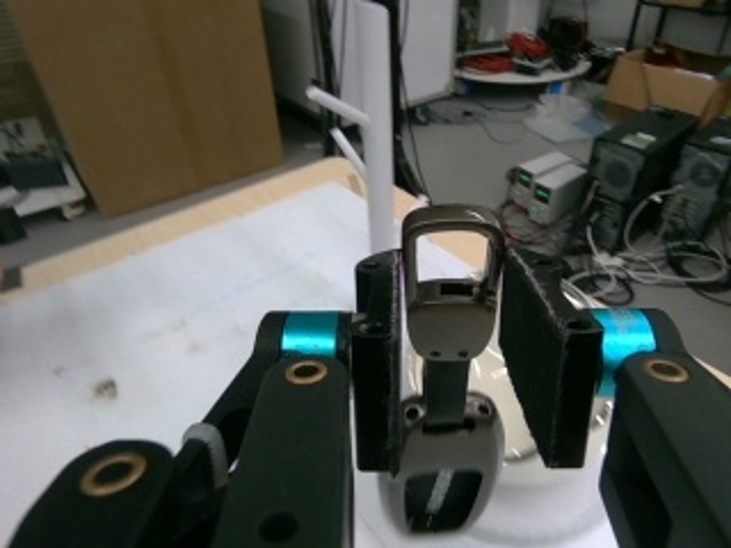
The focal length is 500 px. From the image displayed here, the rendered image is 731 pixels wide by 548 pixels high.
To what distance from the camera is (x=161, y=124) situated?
6.118 feet

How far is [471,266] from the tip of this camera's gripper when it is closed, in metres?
0.419

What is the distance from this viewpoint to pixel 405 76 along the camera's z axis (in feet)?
7.662

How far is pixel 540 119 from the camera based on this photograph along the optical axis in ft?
8.405

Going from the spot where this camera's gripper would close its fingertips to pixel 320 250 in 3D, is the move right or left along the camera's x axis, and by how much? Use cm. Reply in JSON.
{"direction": "left", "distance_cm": 6.5}

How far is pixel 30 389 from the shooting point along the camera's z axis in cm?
41.8

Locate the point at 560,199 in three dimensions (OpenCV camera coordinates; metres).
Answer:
(0.686, -0.261, 1.693)

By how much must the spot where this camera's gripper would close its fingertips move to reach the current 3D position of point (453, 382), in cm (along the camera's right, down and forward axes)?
(0.5, 2.1, 1.1)

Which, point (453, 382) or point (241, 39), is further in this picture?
point (241, 39)

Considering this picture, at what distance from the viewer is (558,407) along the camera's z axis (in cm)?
7.4

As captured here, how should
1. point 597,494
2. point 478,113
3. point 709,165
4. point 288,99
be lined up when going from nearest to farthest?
1. point 597,494
2. point 709,165
3. point 288,99
4. point 478,113

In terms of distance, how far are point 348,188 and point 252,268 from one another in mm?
223

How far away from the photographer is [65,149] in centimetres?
209.6

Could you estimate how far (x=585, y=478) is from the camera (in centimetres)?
30.9

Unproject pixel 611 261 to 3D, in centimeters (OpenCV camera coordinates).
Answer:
(77.1, -4.0, 150.2)

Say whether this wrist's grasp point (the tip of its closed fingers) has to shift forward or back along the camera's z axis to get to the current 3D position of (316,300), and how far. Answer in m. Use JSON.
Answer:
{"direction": "forward", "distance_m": 0.373}

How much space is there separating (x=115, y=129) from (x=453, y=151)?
4.572 ft

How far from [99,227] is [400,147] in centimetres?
116.5

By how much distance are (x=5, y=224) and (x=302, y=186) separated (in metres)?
0.417

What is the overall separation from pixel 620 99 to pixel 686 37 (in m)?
0.739

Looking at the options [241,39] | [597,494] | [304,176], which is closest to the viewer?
[597,494]

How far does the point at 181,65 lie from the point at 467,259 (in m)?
1.644

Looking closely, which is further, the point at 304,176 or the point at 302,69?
the point at 302,69

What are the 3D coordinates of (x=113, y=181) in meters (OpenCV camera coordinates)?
(-0.921, -0.340, 1.885)

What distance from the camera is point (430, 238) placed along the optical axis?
56.0 centimetres

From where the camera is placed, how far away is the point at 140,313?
1.587 ft

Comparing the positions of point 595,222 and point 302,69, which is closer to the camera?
point 595,222
